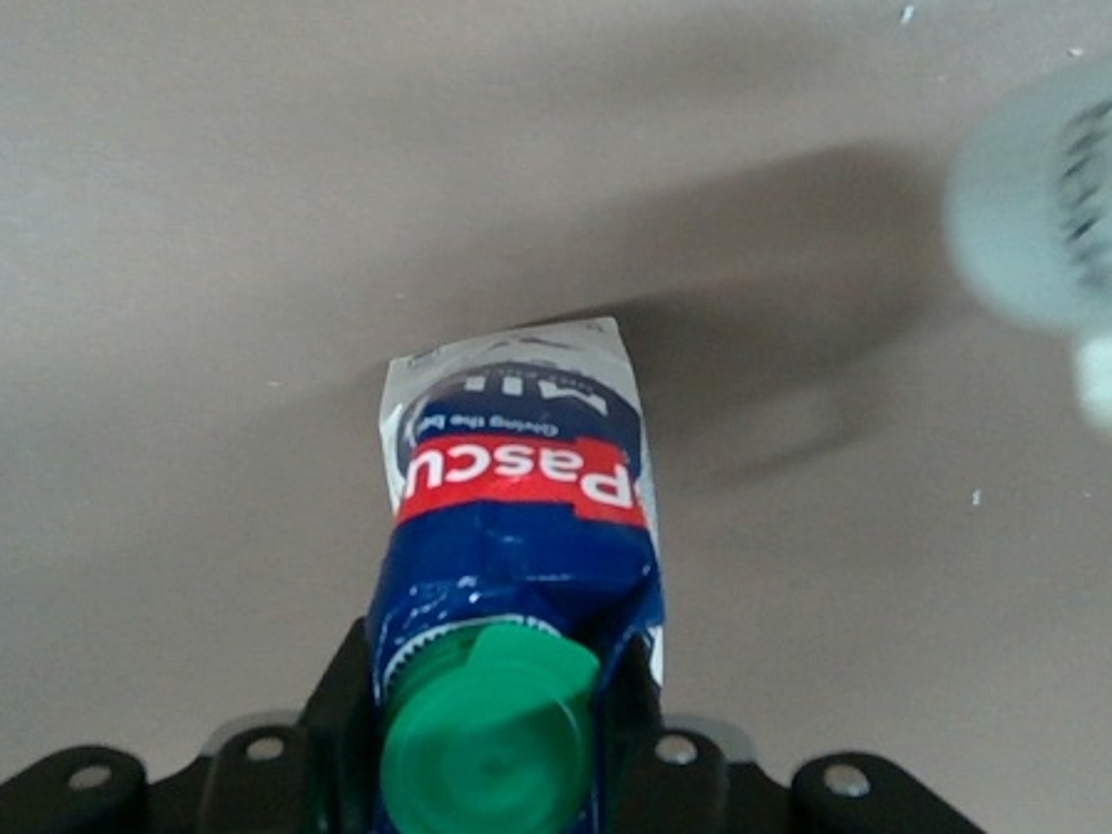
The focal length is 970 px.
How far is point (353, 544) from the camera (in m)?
0.350
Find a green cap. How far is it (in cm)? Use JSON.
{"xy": [487, 748], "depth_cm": 12.6}
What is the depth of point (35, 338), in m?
0.327
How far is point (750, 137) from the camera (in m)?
0.342
